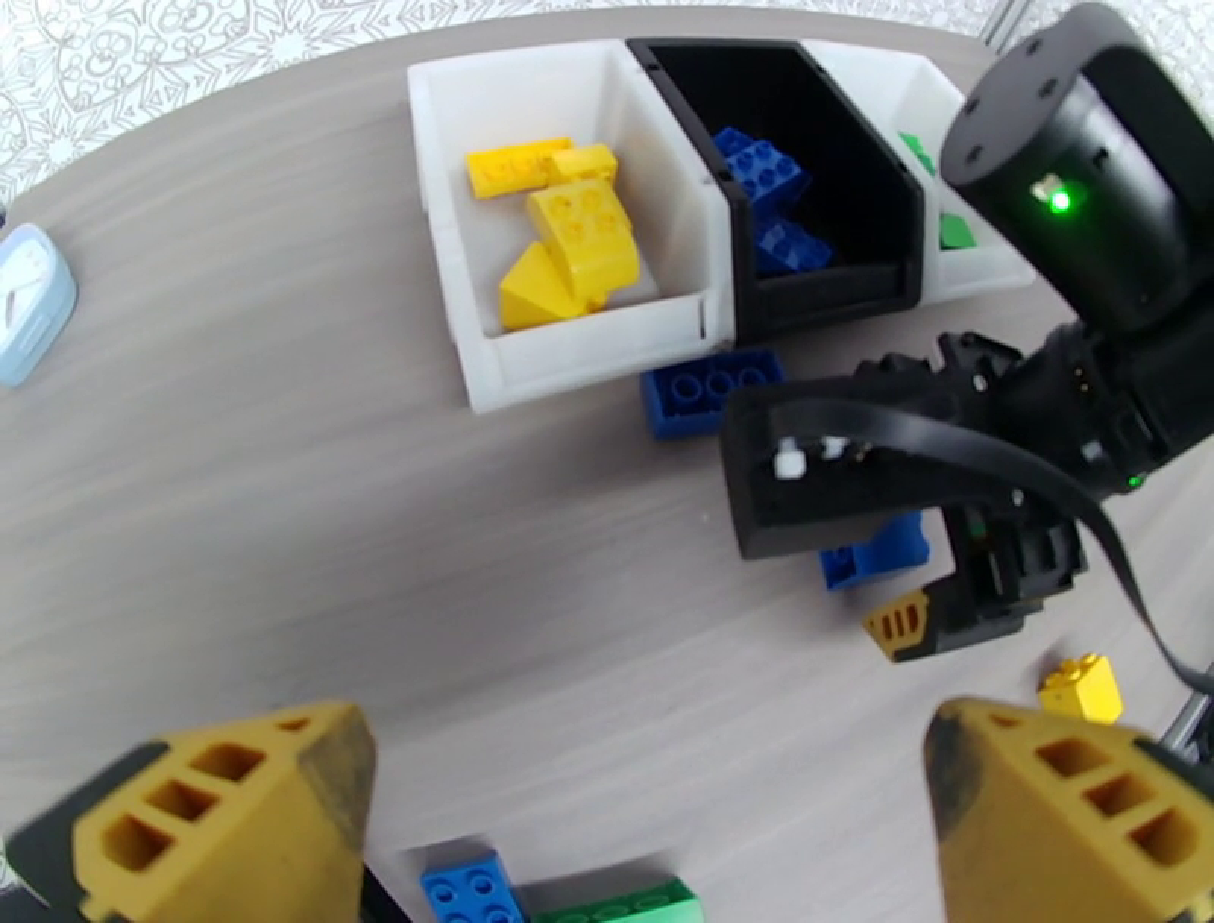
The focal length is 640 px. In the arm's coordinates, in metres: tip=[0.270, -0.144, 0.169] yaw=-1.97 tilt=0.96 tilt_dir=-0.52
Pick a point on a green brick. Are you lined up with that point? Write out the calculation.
Green brick: pixel (668, 902)
Where the gripper would land, going straight down: (568, 744)
Gap right in the picture ≈ 0.035 m
Gap up in the picture ≈ -0.065 m
Picture right, in the arm's axes = (cos(yaw), sin(yaw)) = (cos(-1.97), sin(-1.97)) = (-0.389, -0.921)
Picture up, in the arm's axes = (-sin(yaw), cos(yaw)) = (0.921, -0.389)
Move = gap right × picture right + gap up × picture up = 0.035 × (-0.389, -0.921) + (-0.065) × (0.921, -0.389) = (-0.073, -0.007) m
New position = tip + move = (0.270, -0.144) + (-0.073, -0.007) = (0.197, -0.151) m
Distance to move = √((-0.073)² + (-0.007)²) = 0.073 m
Lined up (within 0.02 m)? 0.073 ≥ 0.02, so no
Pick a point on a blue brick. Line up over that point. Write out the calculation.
Blue brick: pixel (685, 395)
Where the gripper would land, going straight down: (568, 744)
Gap right in the picture ≈ 0.047 m
Gap up in the picture ≈ 0.153 m
Picture right, in the arm's axes = (cos(yaw), sin(yaw)) = (cos(-1.97), sin(-1.97)) = (-0.389, -0.921)
Picture up, in the arm's axes = (-sin(yaw), cos(yaw)) = (0.921, -0.389)
Move = gap right × picture right + gap up × picture up = 0.047 × (-0.389, -0.921) + 0.153 × (0.921, -0.389) = (0.123, -0.103) m
New position = tip + move = (0.270, -0.144) + (0.123, -0.103) = (0.393, -0.247) m
Distance to move = √(0.123² + (-0.103)²) = 0.160 m
Lined up to begin with (within 0.02 m)? 0.160 ≥ 0.02, so no
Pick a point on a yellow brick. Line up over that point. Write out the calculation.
Yellow brick: pixel (583, 225)
Where the gripper would land, going straight down: (568, 744)
Gap right in the picture ≈ -0.007 m (measured parallel to the ground, though from here the point appears right of the landing spot)
Gap up in the picture ≈ 0.212 m
Picture right, in the arm's axes = (cos(yaw), sin(yaw)) = (cos(-1.97), sin(-1.97)) = (-0.389, -0.921)
Picture up, in the arm's axes = (-sin(yaw), cos(yaw)) = (0.921, -0.389)
Move = gap right × picture right + gap up × picture up = -0.007 × (-0.389, -0.921) + 0.212 × (0.921, -0.389) = (0.198, -0.076) m
New position = tip + move = (0.270, -0.144) + (0.198, -0.076) = (0.468, -0.220) m
Distance to move = √(0.198² + (-0.076)²) = 0.212 m
Lined up to begin with (within 0.02 m)? 0.212 ≥ 0.02, so no
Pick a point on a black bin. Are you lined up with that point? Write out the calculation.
Black bin: pixel (761, 88)
Where the gripper would land, going straight down: (568, 744)
Gap right in the picture ≈ 0.099 m
Gap up in the picture ≈ 0.364 m
Picture right, in the arm's axes = (cos(yaw), sin(yaw)) = (cos(-1.97), sin(-1.97)) = (-0.389, -0.921)
Picture up, in the arm's axes = (-sin(yaw), cos(yaw)) = (0.921, -0.389)
Move = gap right × picture right + gap up × picture up = 0.099 × (-0.389, -0.921) + 0.364 × (0.921, -0.389) = (0.297, -0.233) m
New position = tip + move = (0.270, -0.144) + (0.297, -0.233) = (0.567, -0.377) m
Distance to move = √(0.297² + (-0.233)²) = 0.377 m
Lined up (within 0.02 m)? 0.377 ≥ 0.02, so no
